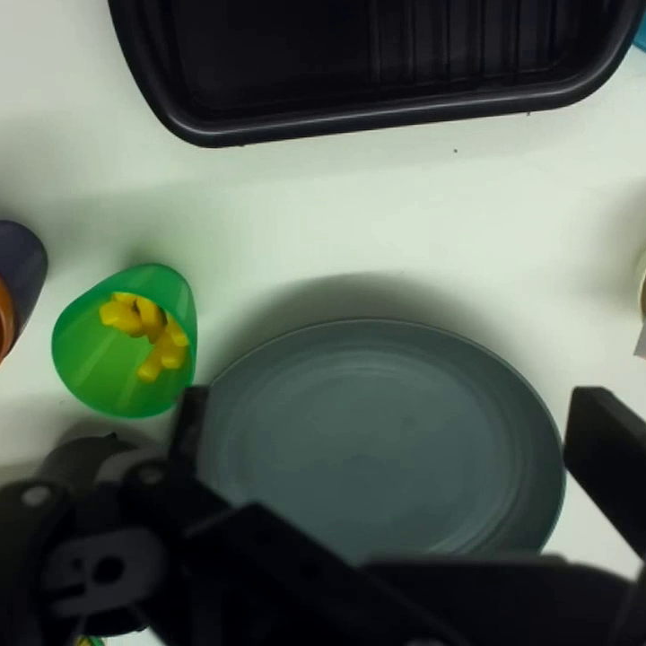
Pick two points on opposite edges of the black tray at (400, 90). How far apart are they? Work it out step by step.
Real size ≈ 23.8 cm
Edges: (132, 74), (612, 74)
Apparent size = 612 - 132 = 480 px
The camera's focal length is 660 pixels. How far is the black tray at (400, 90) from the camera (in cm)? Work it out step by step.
Distance from the camera = focal length * real size / apparent size = 660 * 23.8 / 480 = 32.7 cm
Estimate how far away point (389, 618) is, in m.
0.074
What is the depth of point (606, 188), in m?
0.370
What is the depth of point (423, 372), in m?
0.418
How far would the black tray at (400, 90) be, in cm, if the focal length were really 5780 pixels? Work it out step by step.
Distance from the camera = focal length * real size / apparent size = 5780 * 23.8 / 480 = 286.6 cm
